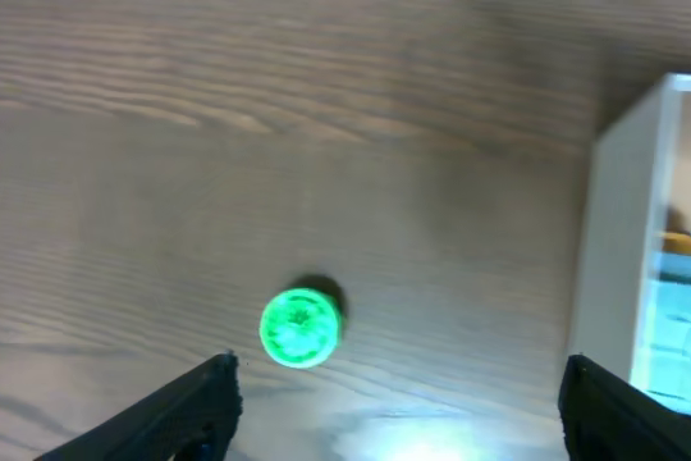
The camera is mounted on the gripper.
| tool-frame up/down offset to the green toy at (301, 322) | down: 10 centimeters |
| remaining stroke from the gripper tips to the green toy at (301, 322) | 15 centimeters |
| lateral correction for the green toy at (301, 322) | left |
